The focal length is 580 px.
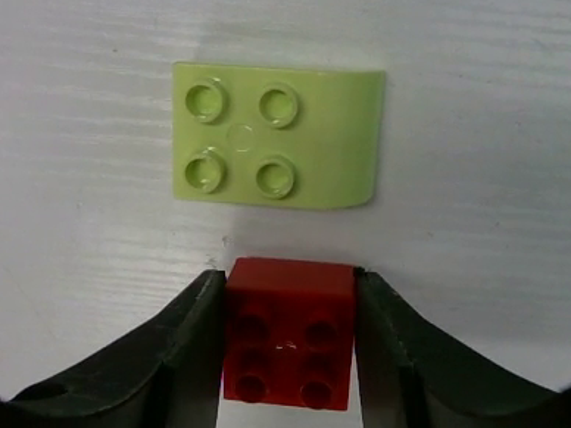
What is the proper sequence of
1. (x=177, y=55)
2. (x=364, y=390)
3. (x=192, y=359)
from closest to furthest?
(x=192, y=359)
(x=364, y=390)
(x=177, y=55)

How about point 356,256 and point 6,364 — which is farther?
point 6,364

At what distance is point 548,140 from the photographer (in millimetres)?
142

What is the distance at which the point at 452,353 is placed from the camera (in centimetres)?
9.0

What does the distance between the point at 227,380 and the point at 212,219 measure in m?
0.042

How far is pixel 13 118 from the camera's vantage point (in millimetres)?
153

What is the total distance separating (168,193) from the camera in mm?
155

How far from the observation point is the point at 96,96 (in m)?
0.149

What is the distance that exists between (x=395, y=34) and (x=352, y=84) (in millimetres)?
21

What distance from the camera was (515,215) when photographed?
0.148 metres

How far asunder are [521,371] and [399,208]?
59 millimetres

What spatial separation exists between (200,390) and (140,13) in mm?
91

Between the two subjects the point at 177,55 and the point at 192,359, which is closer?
the point at 192,359

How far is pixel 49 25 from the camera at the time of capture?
145 mm

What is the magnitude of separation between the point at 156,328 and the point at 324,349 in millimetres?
45

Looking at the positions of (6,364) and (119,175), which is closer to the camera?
(119,175)

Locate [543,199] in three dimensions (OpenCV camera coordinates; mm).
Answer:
(66, -4, 146)

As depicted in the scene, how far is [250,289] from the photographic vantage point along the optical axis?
13.5 centimetres

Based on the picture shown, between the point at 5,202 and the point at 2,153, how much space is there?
14mm

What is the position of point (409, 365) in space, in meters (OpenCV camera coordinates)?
(0.018, 0.022, 0.084)

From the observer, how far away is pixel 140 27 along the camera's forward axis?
0.143 m

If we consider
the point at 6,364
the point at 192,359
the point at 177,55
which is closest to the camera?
the point at 192,359

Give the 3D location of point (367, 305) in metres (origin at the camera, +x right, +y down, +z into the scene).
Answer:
(0.017, 0.019, 0.119)
